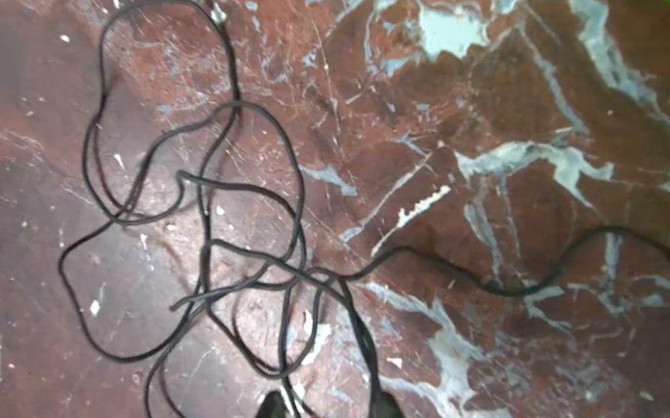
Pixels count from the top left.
further back: the spot at pixel (626, 130) or the spot at pixel (253, 298)	the spot at pixel (253, 298)
further back: the spot at pixel (437, 408) or the spot at pixel (55, 187)	the spot at pixel (55, 187)
the spot at pixel (256, 82) distance to camera	14 cm
